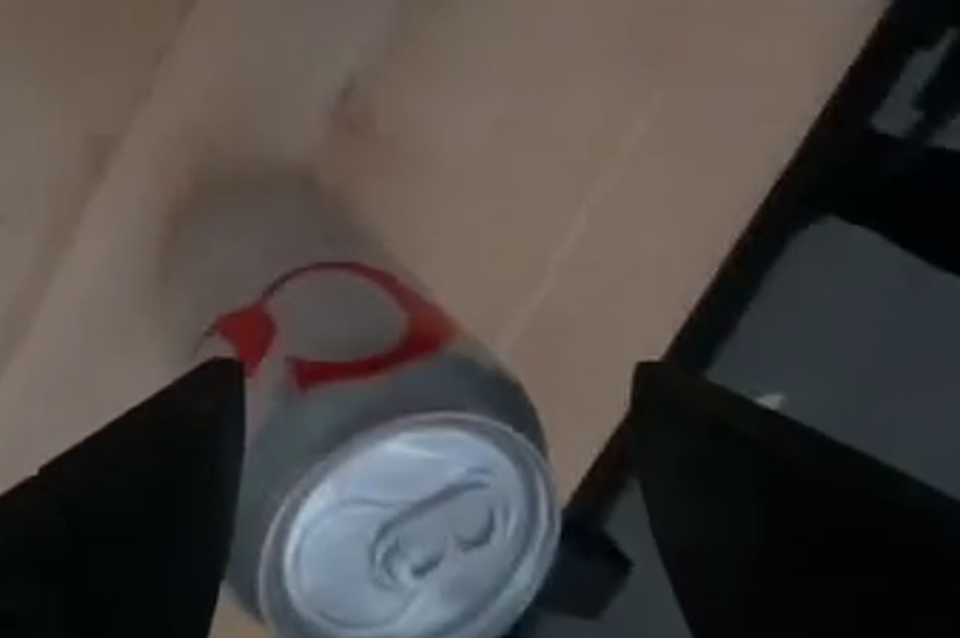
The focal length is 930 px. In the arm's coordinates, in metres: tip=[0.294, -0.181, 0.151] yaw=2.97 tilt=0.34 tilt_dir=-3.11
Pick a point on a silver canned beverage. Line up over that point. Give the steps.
Silver canned beverage: at (400, 508)
Spot straight below the gripper: (210, 166)
Offset right in the picture ~ 0.008 m
Offset up in the picture ~ -0.036 m
Picture right, in the arm's axes = (cos(yaw), sin(yaw)) = (cos(2.97), sin(2.97)) = (-0.985, 0.171)
Picture up, in the arm's axes = (-sin(yaw), cos(yaw)) = (-0.171, -0.985)
Move = offset right * picture right + offset up * picture up = 0.008 * (-0.985, 0.171) + (-0.036) * (-0.171, -0.985) = (-0.002, 0.037) m
Target = tip + move = (0.294, -0.181) + (-0.002, 0.037) = (0.292, -0.144) m
Distance to move = sqrt((-0.002)**2 + 0.037**2) = 0.037 m
Lined up already (within 0.02 m)? 0.037 >= 0.02, so no
